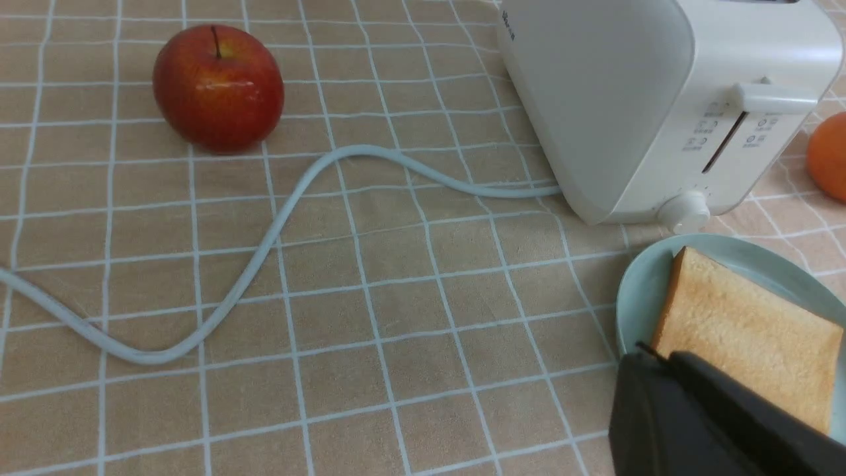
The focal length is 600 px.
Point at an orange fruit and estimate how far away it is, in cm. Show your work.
Pixel: (827, 143)
Endpoints: (826, 119), (826, 194)
Apparent size = 194 - 119 = 75 px
True size ≈ 6.3 cm
Distance from the camera = focal length * true size / apparent size = 600 * 6.3 / 75 = 50.4 cm
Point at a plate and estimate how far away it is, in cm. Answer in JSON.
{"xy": [753, 262], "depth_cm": 43.5}
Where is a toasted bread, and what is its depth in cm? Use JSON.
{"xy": [768, 341], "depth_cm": 38.8}
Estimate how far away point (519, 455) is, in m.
0.331
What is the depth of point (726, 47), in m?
0.317
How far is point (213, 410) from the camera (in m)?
0.313
